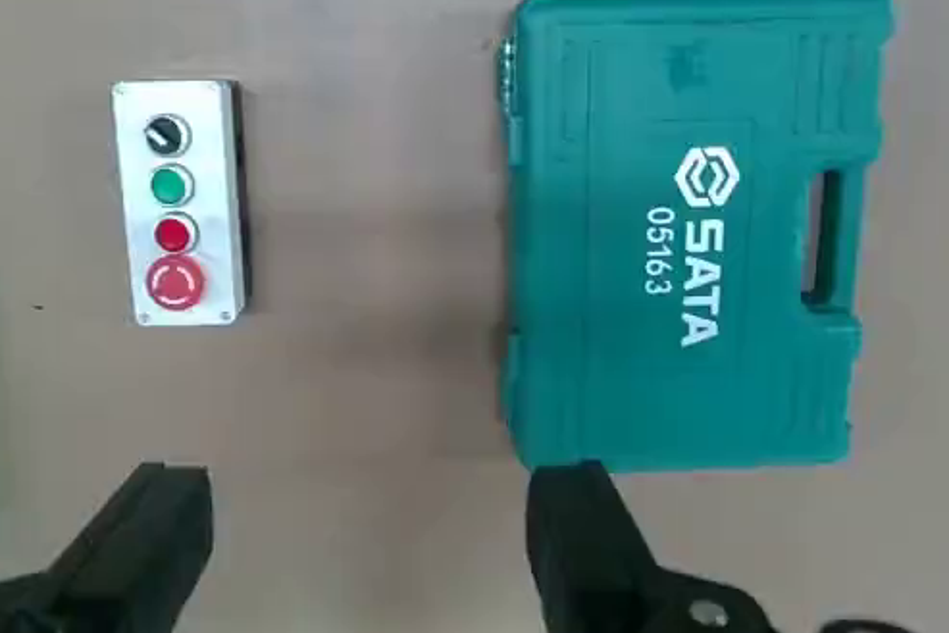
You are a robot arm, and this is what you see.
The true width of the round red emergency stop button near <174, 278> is 0.038 m.
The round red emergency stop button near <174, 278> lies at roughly 0.504 m from the camera.
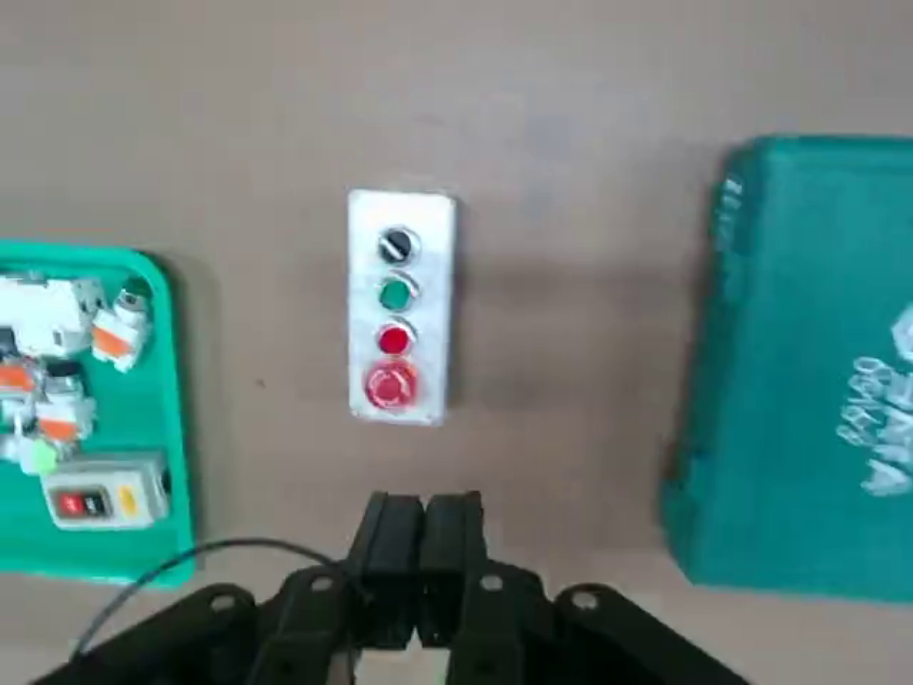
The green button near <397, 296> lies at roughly 0.388 m from the camera.
